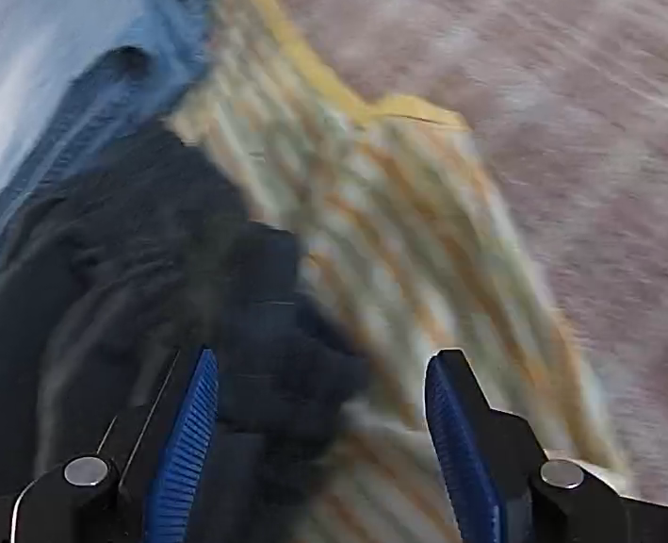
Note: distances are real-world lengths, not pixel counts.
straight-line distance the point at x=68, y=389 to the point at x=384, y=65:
16.0 cm
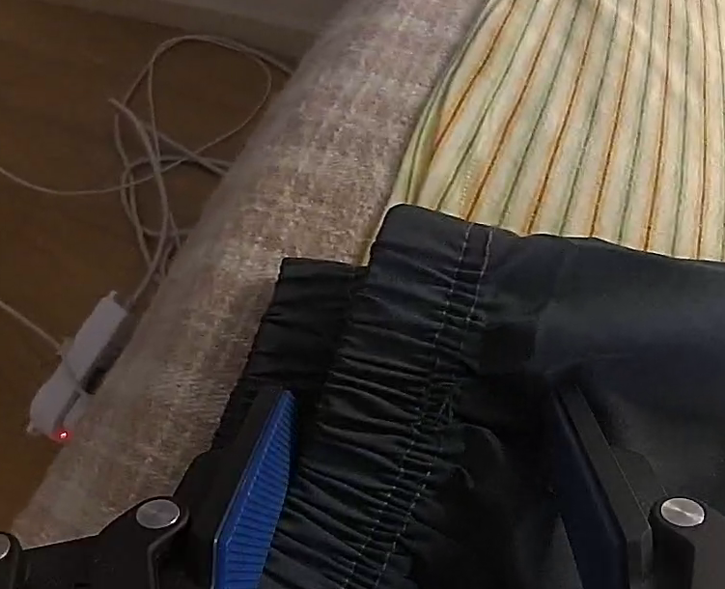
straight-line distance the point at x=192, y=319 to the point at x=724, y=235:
15.6 cm
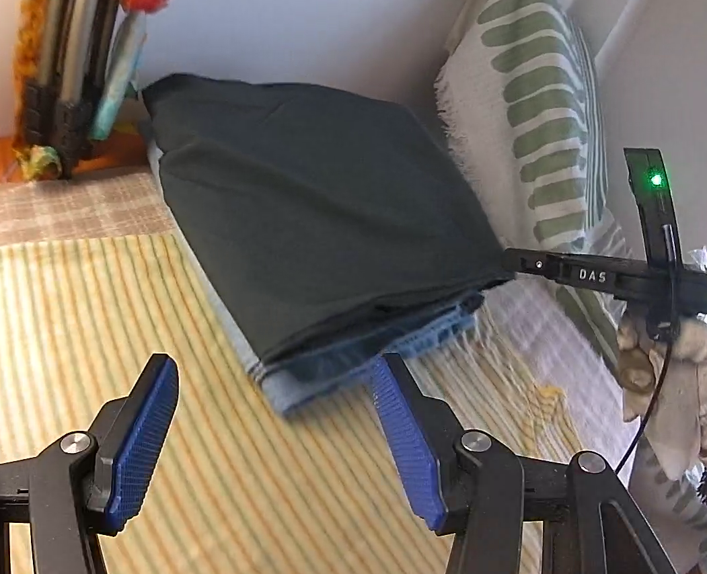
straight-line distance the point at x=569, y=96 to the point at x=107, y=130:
61.4 cm
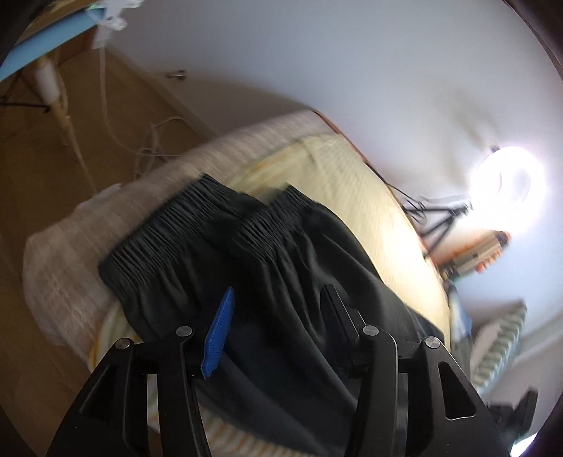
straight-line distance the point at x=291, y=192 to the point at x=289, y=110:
42.1 cm
